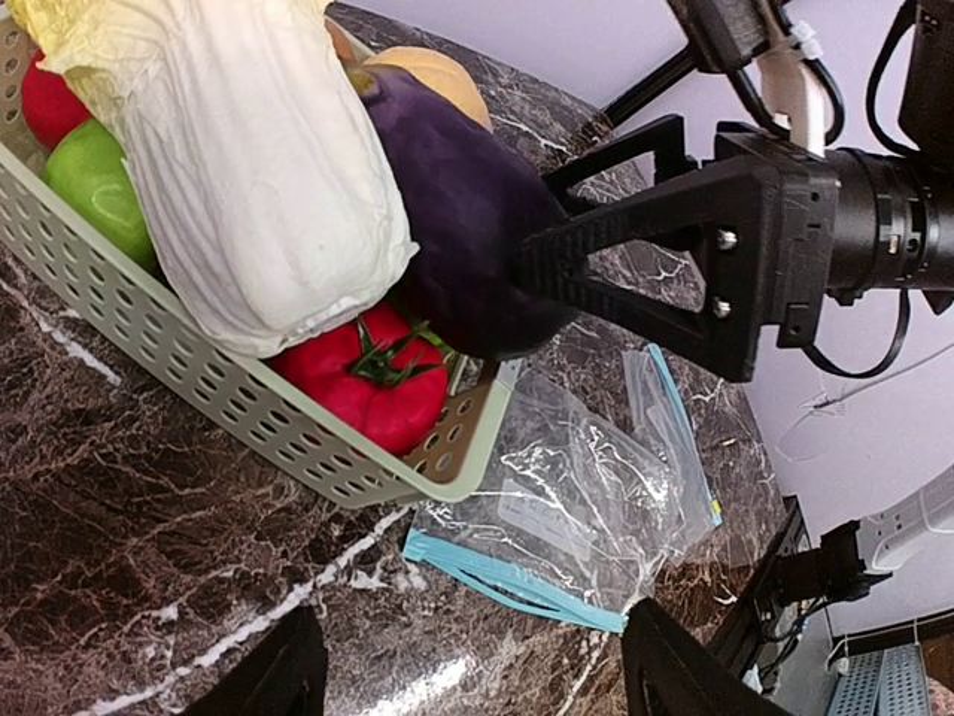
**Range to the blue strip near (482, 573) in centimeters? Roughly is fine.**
The depth is 27cm.

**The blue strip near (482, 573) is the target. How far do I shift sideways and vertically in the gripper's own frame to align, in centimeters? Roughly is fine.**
Move the gripper 1cm to the right and 13cm down.

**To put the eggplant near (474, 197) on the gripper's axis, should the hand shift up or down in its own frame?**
In gripper coordinates, pointing straight at the eggplant near (474, 197) requires the gripper to move up.

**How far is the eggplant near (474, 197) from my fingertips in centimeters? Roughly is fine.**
The gap is 14cm.

